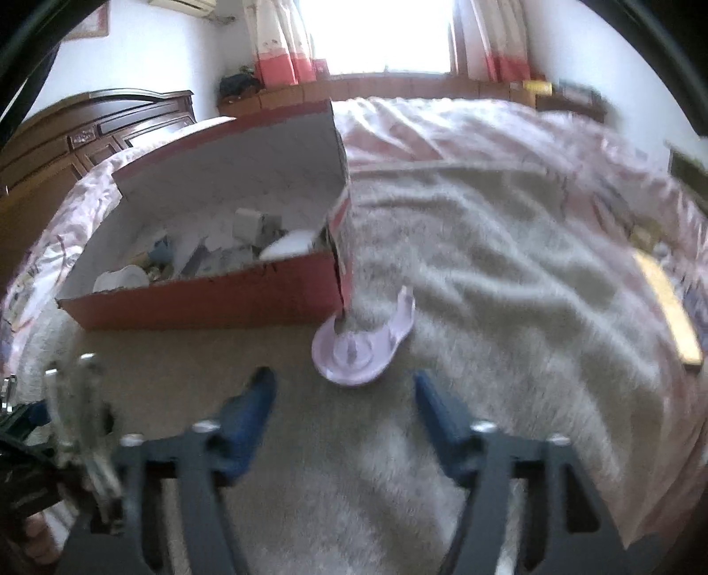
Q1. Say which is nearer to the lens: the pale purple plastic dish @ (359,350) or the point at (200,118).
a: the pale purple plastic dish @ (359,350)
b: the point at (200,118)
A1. a

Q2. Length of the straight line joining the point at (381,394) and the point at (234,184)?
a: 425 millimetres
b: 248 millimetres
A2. b

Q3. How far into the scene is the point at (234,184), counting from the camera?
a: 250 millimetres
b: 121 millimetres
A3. a

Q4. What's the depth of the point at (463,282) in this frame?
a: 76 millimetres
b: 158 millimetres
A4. b

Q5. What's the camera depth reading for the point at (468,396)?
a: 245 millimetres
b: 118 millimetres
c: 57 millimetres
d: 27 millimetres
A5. b

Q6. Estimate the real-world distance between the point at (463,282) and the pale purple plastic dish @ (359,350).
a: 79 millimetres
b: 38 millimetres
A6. a

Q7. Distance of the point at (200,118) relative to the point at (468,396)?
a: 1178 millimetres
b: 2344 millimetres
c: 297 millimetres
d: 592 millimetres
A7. b

